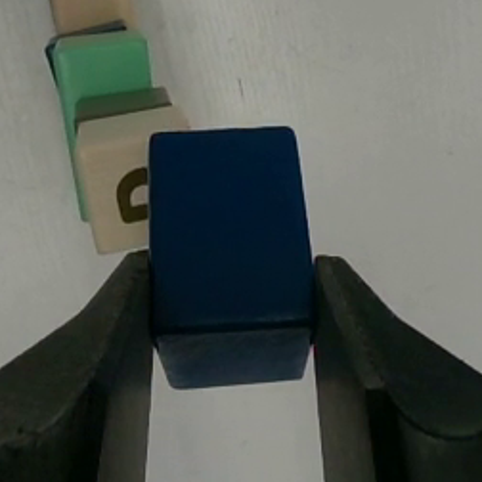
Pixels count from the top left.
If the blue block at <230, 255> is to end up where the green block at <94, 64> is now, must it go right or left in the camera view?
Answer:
Left.
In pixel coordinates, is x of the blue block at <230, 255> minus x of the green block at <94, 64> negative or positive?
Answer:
Positive.
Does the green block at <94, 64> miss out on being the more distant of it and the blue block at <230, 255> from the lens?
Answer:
No.
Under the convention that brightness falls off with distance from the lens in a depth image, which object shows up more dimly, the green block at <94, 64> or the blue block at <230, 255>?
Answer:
The green block.
